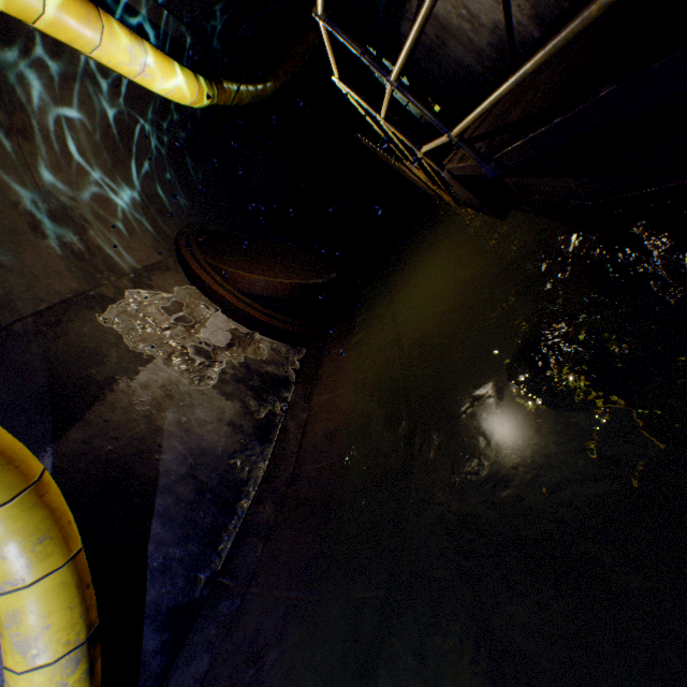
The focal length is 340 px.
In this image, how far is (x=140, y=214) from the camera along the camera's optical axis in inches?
194

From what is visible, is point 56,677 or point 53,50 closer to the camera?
point 56,677

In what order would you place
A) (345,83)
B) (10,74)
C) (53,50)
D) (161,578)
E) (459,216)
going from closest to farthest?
1. (161,578)
2. (345,83)
3. (10,74)
4. (53,50)
5. (459,216)

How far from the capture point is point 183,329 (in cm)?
426

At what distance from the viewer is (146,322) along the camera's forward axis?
3.93 meters

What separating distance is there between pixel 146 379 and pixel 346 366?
2499 mm

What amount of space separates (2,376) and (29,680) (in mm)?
2013

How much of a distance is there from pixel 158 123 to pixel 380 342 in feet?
16.4

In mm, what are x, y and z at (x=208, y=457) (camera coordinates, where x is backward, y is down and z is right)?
(-3248, 1081, -1274)

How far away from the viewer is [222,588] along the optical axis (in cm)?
271

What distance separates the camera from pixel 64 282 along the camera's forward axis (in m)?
3.45

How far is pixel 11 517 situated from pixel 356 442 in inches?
94.5

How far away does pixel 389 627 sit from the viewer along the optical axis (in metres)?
1.93

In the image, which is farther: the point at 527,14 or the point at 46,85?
the point at 46,85

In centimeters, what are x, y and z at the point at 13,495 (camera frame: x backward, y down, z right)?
(-178, 79, -171)

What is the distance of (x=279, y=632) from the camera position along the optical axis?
7.82ft

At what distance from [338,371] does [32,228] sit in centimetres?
369

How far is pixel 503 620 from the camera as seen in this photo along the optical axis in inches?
58.0

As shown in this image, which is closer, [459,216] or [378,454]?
[378,454]

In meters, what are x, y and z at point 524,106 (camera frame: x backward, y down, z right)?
(-2.07, -1.43, 1.09)

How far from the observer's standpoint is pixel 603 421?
5.27 ft

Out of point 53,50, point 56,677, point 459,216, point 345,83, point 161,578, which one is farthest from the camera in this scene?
point 459,216

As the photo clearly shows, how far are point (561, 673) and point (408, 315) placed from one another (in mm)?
3886
